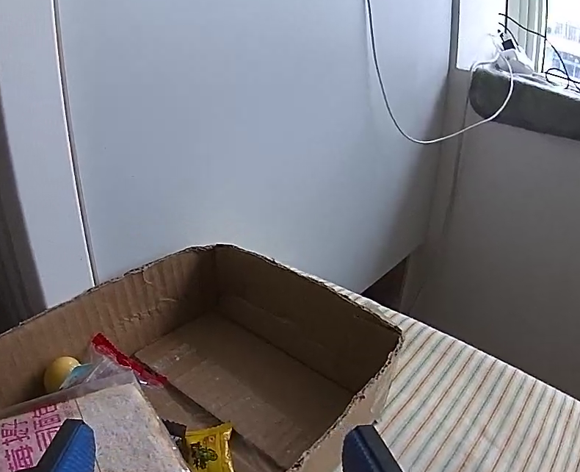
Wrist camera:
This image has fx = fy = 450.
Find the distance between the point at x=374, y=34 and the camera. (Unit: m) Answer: Approx. 0.460 metres
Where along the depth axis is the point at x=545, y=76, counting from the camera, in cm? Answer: Approx. 83.4 centimetres
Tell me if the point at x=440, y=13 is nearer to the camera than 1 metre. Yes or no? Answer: Yes
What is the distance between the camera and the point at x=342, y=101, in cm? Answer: Approx. 44.7 centimetres
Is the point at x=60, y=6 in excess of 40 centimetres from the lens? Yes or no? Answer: No
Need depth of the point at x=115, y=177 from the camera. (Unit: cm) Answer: Approx. 26.4 centimetres
